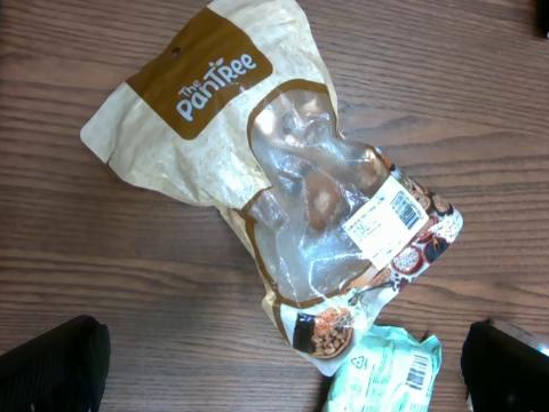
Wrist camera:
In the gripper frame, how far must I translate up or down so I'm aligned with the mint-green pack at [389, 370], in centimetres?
Go 14.5cm down.

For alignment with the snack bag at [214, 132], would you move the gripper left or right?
Confirmed: left.

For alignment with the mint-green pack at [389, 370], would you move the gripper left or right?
Confirmed: right.

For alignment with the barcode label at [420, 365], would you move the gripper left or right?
Confirmed: right.

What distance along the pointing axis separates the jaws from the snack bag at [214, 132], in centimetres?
12.7cm.

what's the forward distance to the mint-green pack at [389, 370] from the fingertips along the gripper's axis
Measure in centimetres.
I'd say 11.2cm.

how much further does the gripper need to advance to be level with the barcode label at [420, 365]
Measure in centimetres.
Roughly 11.7cm.

